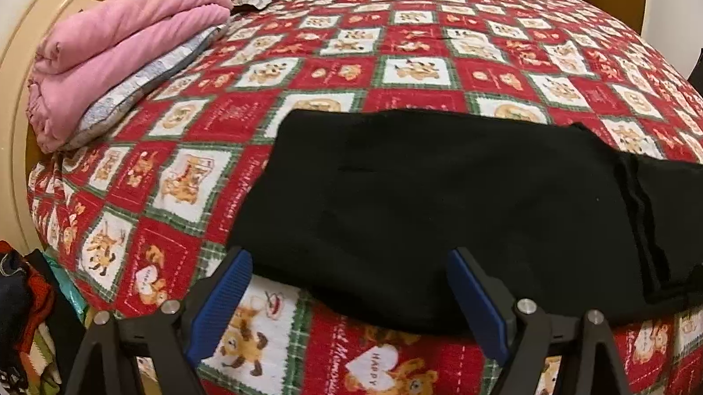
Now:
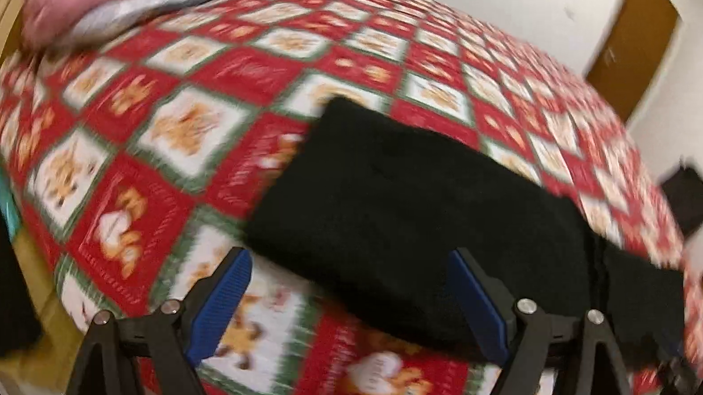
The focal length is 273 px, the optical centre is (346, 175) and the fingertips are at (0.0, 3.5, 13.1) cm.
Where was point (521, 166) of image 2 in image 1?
[520, 111]
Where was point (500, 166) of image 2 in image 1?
[490, 120]
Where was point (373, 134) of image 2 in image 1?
[339, 134]
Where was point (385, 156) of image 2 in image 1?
[354, 151]
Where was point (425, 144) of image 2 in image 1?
[397, 125]
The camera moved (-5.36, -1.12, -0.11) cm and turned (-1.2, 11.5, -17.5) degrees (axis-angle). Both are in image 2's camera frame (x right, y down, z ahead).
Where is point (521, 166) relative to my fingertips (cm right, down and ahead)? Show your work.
In image 1: (520, 111)
Lens distortion: large, but it has little effect on this depth
Corrected for the turn = (520, 111) rotated by (1.2, -11.5, 17.5) degrees = (462, 154)
Shift in x = 462 - 521 = -59 px
Pixels from centre = 462 - 346 = 116 px
Depth = (focal length × move right - pixels from centre × move ahead) / shift = (273 × (-5.36) - 116 × (-0.11)) / (-59) = (-1463.28 - (-12.76)) / (-59) = -1450.52 / (-59) = 24.6 cm
Right of the camera ≈ 18.4 cm
Down from the camera ≈ -0.9 cm
From the fingertips = (right, down, depth) - fingertips = (18.4, -0.9, 24.6) - (0.0, 3.5, 13.1) = (18.4, -4.4, 11.5) cm
Is that point where the fingertips would close? no
